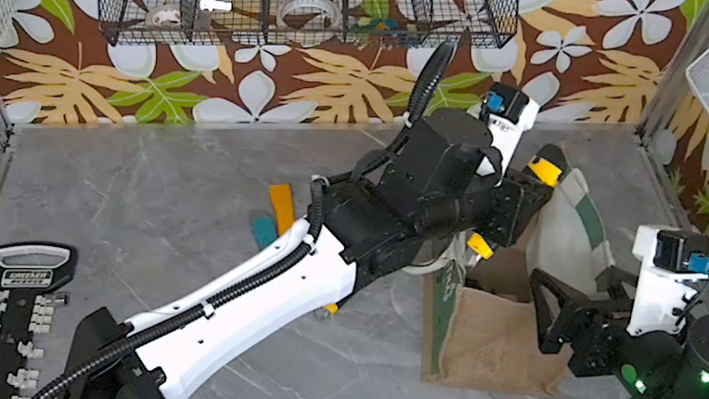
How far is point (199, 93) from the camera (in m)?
1.204
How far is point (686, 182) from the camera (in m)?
1.182
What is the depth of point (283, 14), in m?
0.986
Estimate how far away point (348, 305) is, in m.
1.009
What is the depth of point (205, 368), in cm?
49.2
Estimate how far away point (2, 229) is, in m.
1.100
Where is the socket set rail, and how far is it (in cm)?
(19, 276), 101.3 cm
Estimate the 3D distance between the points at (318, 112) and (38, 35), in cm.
49.7
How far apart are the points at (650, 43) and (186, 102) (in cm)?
79.5
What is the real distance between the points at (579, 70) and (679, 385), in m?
0.789
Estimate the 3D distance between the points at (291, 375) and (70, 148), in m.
0.580
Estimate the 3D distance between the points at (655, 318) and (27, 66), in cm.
100.6
